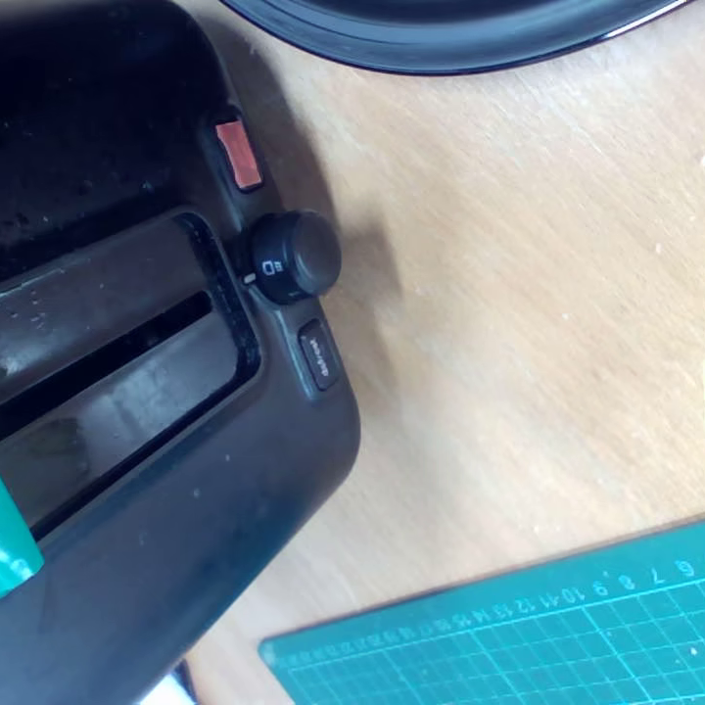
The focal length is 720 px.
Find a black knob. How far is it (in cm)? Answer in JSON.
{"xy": [294, 236], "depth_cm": 27.1}
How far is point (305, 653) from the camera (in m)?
0.511
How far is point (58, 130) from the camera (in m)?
0.220
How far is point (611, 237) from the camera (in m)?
0.271
